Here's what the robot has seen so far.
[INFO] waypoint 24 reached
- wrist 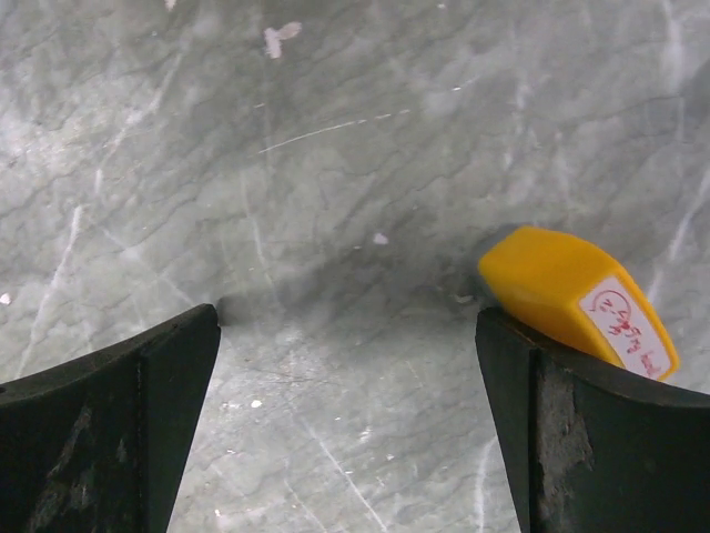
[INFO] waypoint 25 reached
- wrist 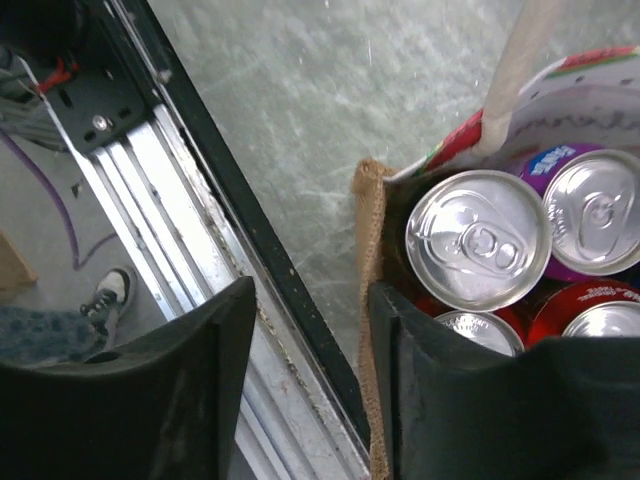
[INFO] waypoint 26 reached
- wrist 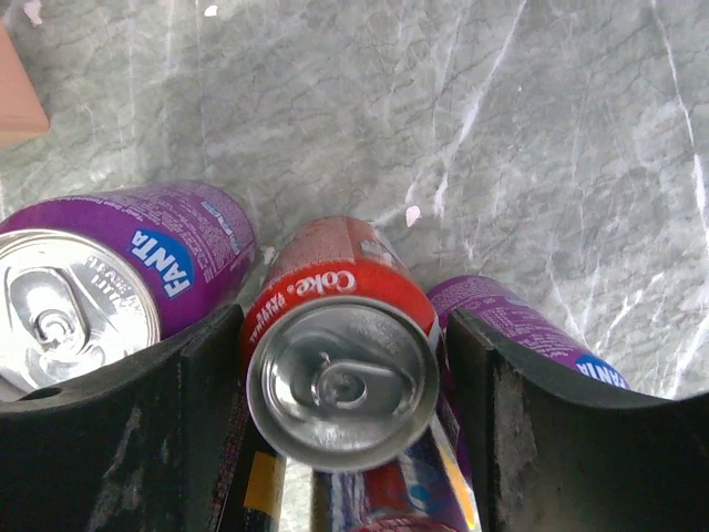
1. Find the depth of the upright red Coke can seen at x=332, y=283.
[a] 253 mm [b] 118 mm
b
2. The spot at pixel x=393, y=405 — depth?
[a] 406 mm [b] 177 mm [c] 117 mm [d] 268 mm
c
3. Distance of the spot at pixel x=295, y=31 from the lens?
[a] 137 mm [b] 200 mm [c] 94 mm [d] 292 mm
b
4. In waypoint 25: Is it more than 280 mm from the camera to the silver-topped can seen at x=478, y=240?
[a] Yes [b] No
b
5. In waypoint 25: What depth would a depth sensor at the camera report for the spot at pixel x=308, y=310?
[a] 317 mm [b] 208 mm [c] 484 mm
a
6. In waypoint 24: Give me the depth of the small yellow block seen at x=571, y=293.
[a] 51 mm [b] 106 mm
b
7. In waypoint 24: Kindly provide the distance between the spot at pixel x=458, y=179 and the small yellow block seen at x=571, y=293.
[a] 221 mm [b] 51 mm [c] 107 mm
b
